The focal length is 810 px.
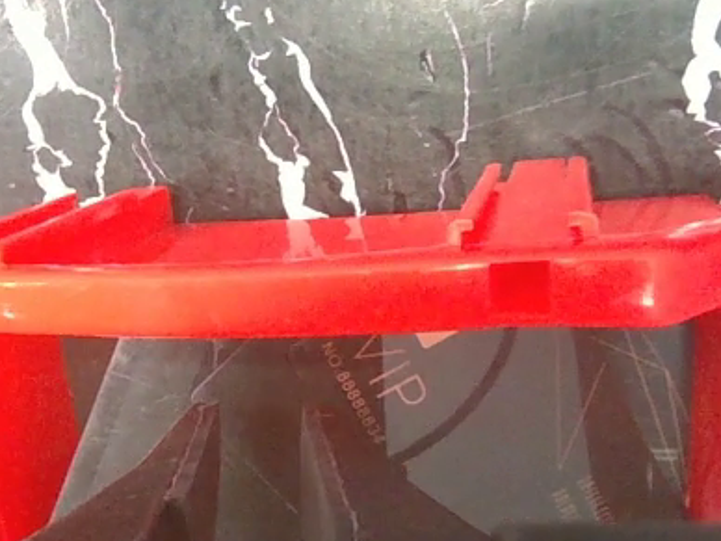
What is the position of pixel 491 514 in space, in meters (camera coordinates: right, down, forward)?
(0.031, 0.059, 0.196)

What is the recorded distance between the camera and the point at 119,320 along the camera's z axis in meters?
0.112

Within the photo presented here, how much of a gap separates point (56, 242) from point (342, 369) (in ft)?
0.236

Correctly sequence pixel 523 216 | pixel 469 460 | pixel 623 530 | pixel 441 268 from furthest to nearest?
pixel 469 460 > pixel 523 216 > pixel 441 268 > pixel 623 530

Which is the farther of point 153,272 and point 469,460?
point 469,460

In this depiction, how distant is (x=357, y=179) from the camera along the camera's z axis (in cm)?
18.3

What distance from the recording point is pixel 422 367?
0.189 meters

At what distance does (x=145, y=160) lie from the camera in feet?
0.636

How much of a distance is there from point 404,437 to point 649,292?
10.8cm

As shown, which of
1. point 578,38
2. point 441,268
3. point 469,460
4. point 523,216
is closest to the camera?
point 441,268

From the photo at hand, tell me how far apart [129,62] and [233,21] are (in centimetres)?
2.8

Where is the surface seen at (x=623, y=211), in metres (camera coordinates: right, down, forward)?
(0.050, -0.011, 0.161)

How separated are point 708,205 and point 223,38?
0.106m

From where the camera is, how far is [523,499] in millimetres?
193

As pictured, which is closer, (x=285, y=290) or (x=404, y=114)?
(x=285, y=290)

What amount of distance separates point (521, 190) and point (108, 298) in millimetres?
75

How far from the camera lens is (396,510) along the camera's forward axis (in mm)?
91

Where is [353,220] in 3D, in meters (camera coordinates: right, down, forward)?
(-0.002, -0.011, 0.182)

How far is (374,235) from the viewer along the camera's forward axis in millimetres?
169

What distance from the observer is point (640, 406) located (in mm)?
180

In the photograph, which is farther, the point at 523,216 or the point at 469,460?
the point at 469,460

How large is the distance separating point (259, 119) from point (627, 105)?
0.253 ft

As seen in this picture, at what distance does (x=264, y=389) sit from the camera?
175mm
